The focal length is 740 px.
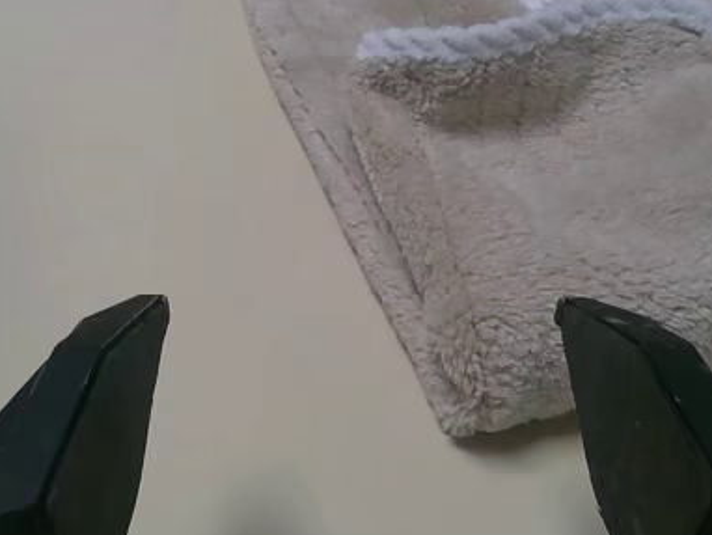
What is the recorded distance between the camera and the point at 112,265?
19.7 centimetres

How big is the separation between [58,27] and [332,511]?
22.5cm

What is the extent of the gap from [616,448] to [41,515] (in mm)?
74

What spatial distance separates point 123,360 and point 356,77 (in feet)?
0.470

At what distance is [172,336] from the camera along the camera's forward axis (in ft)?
0.599

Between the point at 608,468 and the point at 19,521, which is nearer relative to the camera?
the point at 19,521

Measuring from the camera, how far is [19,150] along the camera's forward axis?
0.747 ft

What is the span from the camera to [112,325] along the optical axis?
10.1 centimetres

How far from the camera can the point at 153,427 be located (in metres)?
0.164

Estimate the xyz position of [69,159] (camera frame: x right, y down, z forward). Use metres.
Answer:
(-0.091, -0.035, 0.226)

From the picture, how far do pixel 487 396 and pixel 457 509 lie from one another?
0.025 meters

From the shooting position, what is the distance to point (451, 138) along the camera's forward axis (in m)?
0.210

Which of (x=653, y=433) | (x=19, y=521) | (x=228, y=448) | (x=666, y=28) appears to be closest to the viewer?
(x=19, y=521)

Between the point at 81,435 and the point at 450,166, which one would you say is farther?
the point at 450,166

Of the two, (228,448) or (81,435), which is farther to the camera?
(228,448)

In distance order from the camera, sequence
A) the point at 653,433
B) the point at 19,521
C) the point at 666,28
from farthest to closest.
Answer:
the point at 666,28
the point at 653,433
the point at 19,521

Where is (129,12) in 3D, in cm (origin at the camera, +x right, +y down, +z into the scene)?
(-9.4, -10.6, 29.5)

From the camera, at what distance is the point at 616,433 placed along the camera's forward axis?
0.340 ft

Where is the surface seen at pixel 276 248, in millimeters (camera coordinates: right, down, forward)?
(-23, -5, 208)

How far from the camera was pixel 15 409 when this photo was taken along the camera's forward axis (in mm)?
82

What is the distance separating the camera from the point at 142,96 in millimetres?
254

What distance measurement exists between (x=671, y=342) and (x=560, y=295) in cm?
6.5

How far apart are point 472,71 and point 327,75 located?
0.235ft
